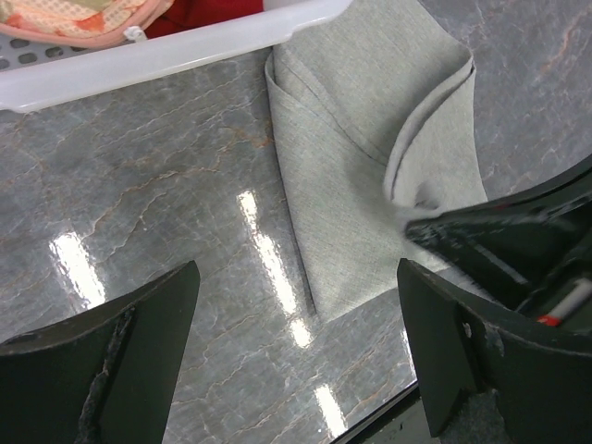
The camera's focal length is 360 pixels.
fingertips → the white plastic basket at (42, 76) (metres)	0.137
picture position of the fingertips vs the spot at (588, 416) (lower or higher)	higher
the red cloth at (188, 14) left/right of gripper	left
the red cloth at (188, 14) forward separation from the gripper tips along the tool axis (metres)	0.184
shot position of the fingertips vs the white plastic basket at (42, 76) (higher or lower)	lower
